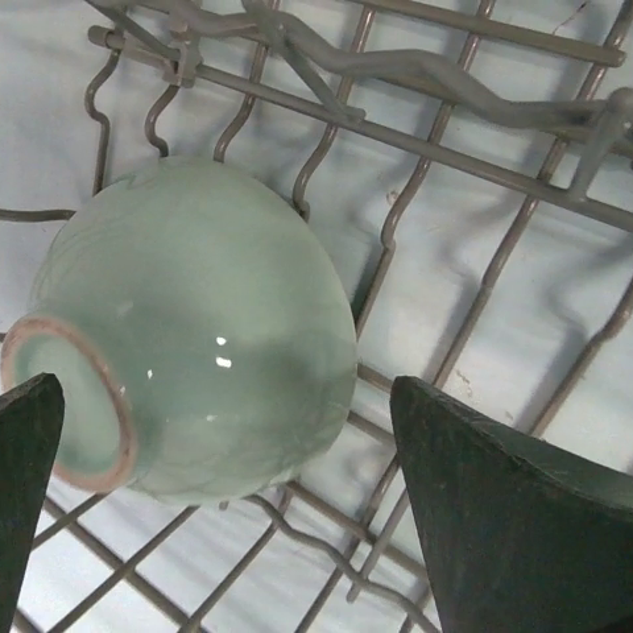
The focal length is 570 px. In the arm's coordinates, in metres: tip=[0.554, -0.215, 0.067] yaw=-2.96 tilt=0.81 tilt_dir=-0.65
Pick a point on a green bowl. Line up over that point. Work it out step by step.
Green bowl: pixel (187, 326)
Going straight down, the gripper lands at: (223, 386)
Offset right in the picture ≈ -0.007 m
Offset up in the picture ≈ 0.017 m
Picture right, in the arm's axes = (cos(yaw), sin(yaw)) = (cos(-2.96), sin(-2.96)) = (-0.984, -0.181)
Picture up, in the arm's axes = (-sin(yaw), cos(yaw)) = (0.181, -0.984)
Move = offset right × picture right + offset up × picture up = -0.007 × (-0.984, -0.181) + 0.017 × (0.181, -0.984) = (0.010, -0.015) m
Target = tip + move = (0.554, -0.215) + (0.010, -0.015) = (0.564, -0.230) m
Length of the move = √(0.010² + (-0.015)²) = 0.018 m
Lined up before moving (within 0.02 m)? 0.018 < 0.02, so yes
